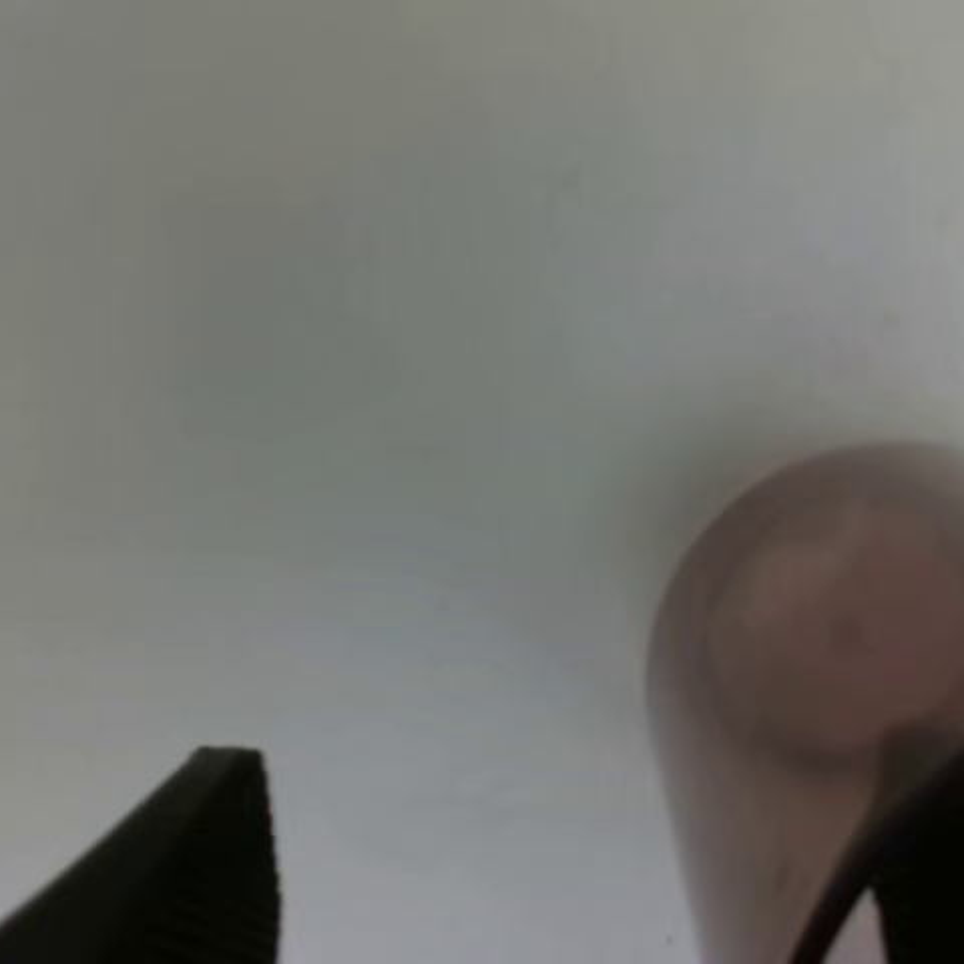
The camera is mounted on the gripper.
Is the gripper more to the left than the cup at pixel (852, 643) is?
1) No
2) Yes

2)

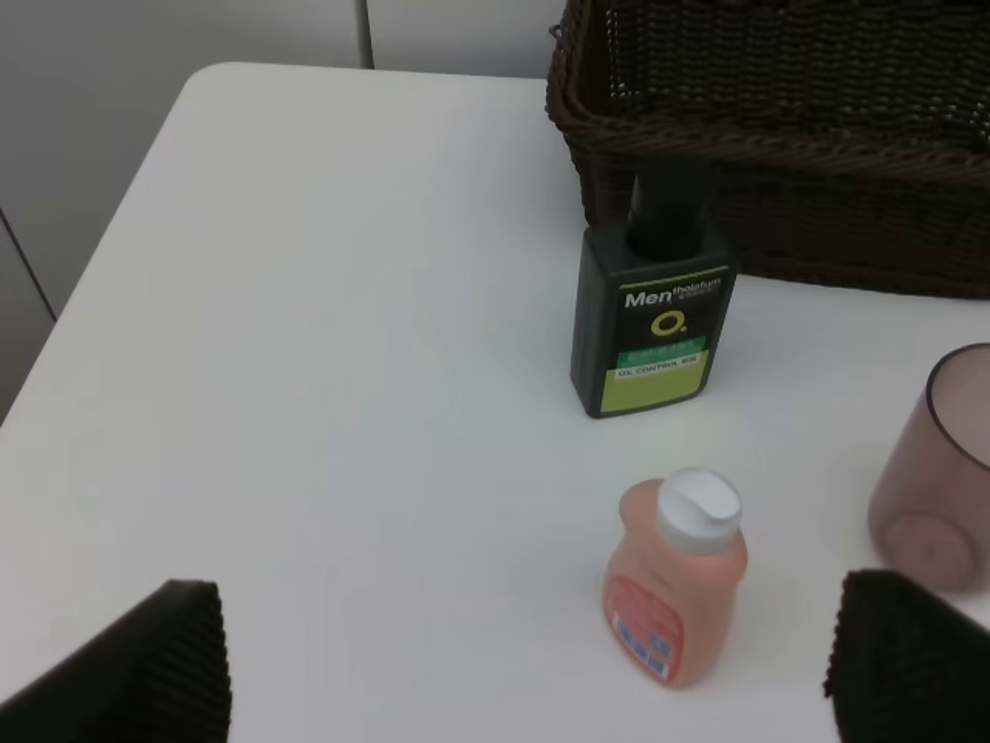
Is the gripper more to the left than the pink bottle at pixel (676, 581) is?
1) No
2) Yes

2)

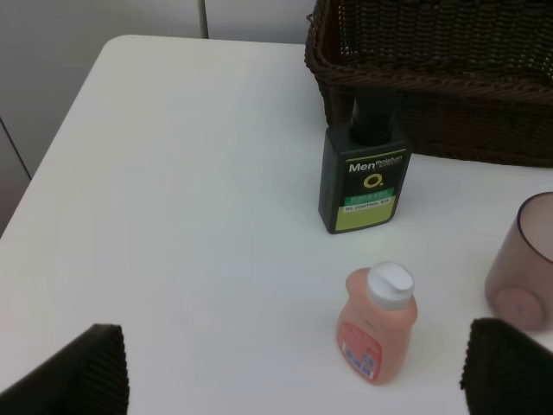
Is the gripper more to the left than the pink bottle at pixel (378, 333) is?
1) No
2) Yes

2)

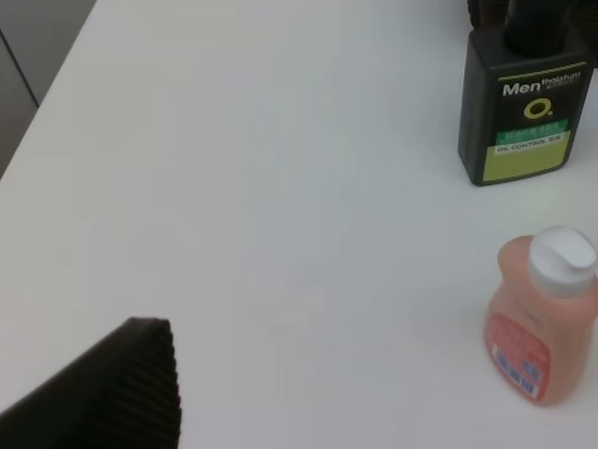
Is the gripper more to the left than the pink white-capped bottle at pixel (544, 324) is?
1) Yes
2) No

1)

